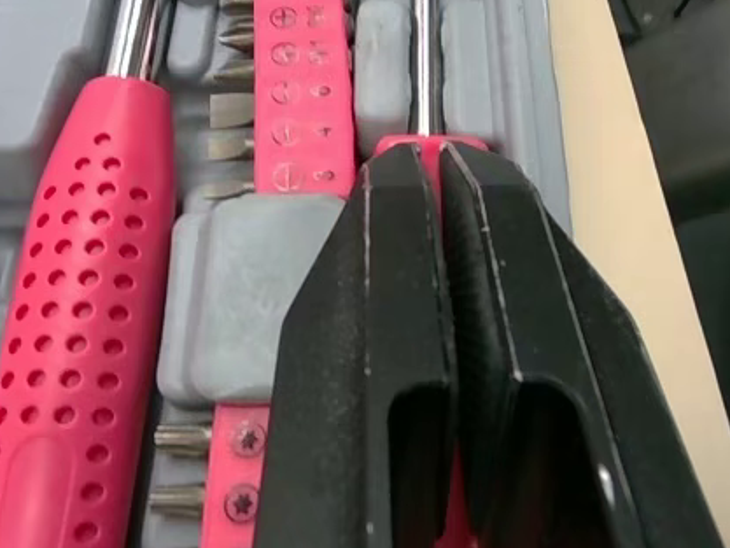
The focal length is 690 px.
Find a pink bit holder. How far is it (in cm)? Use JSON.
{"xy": [280, 63], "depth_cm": 11.7}
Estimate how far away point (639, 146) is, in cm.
13.0
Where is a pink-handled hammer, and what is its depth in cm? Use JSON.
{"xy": [116, 205], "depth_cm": 10.3}
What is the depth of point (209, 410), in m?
0.097
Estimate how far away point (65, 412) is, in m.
0.091
